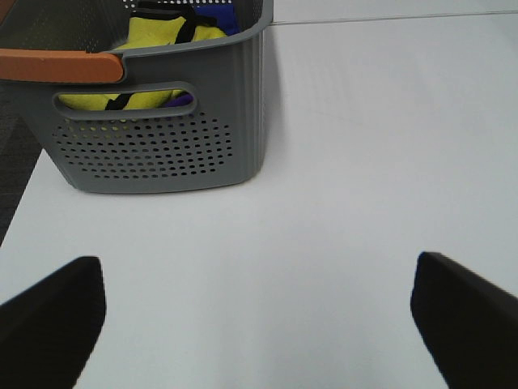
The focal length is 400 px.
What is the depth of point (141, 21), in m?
0.498
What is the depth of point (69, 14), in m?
0.460
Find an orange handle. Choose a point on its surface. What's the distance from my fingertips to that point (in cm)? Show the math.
Where the fingertips would meet: at (257, 281), depth: about 12.1 cm
Orange handle: at (57, 66), depth: about 27.8 cm
Forward = object depth - fingertip depth = 27.8 - 12.1 = 15.7 cm
Right of the fingertips: about -13.8 cm
Down from the fingertips: about -10.7 cm
Straight-line distance = sqrt(forward^2 + right^2 + down^2) = sqrt(15.7^2 + (-13.8)^2 + (-10.7)^2) = 23.5 cm
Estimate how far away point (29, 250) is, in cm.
38.2
